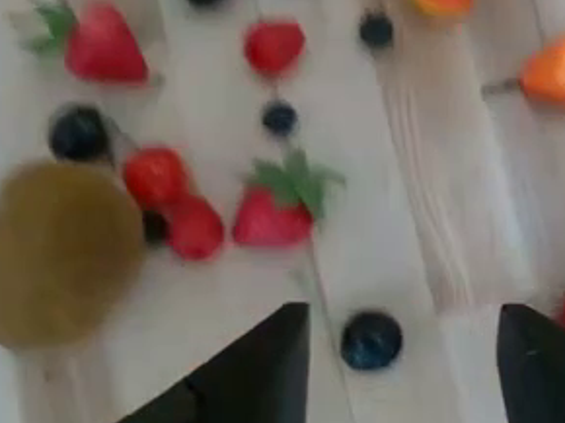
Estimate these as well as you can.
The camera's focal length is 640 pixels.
Operator: Width of the dark berry please. Answer in cm. Answer in JSON.
Robot: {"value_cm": 2.5}
Operator: At what distance from the camera does the dark berry appear? Answer in cm. Answer in JSON.
Robot: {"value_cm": 25.0}
Operator: What's the depth of the kiwi in this frame? Answer in cm. Answer in JSON.
Robot: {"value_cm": 22.7}
